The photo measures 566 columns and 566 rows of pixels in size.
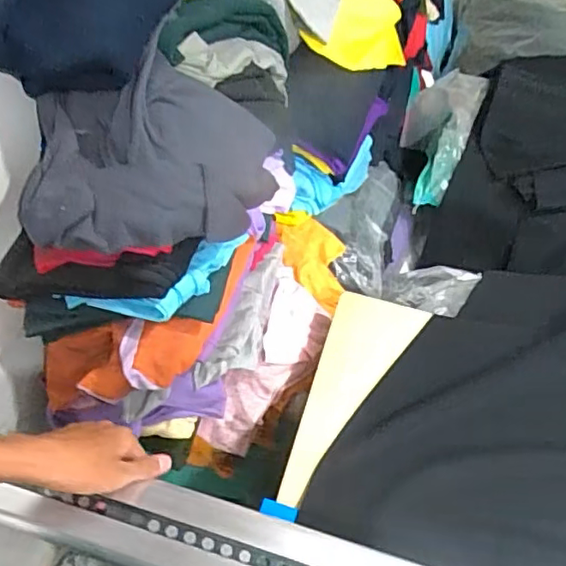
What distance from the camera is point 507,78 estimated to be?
1390 mm

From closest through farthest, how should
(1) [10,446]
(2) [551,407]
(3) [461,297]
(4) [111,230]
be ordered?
(1) [10,446]
(4) [111,230]
(2) [551,407]
(3) [461,297]

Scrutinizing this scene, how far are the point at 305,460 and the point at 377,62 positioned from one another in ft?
2.587

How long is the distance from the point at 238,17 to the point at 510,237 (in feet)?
2.725

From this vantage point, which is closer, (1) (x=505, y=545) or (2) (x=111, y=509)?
(2) (x=111, y=509)

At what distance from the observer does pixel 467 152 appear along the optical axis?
1322mm

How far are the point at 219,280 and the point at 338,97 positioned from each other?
18.40 inches

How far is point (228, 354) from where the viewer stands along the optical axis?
0.886 meters

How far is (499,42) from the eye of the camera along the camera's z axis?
6.867 feet

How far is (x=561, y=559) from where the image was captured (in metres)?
0.690

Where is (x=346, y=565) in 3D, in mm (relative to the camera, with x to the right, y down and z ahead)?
(64, 287, 594)

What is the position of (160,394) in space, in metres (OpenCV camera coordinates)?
(-0.178, 0.161, 0.851)

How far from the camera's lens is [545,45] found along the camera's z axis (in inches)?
76.70

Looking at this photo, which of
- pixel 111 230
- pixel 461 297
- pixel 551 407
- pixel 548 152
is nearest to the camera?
pixel 111 230

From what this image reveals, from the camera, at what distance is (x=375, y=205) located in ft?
4.532

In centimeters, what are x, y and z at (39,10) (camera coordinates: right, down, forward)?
(-28.8, -32.1, 69.0)

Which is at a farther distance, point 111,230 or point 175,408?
point 175,408

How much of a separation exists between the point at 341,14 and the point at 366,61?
0.136m

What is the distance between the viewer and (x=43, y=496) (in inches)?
24.31

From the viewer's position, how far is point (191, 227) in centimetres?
70.5

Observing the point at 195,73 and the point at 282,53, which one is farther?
the point at 282,53

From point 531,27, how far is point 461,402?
154.3 cm

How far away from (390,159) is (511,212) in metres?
0.424
